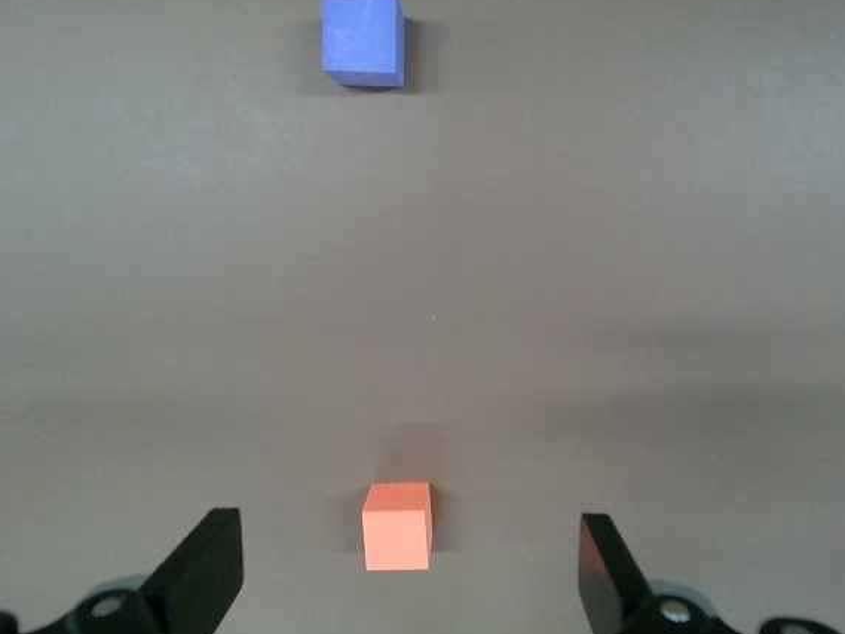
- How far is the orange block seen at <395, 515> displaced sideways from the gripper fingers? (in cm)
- Something like 4.1 cm left.
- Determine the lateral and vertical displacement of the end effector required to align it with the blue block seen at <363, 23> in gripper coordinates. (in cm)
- Move 5.9 cm left and 25.8 cm up.
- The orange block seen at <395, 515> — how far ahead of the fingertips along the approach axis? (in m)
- 0.369 m from the fingertips.
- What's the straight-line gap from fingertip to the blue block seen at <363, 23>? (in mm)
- approx 421 mm
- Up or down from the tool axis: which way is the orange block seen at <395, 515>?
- It's down.
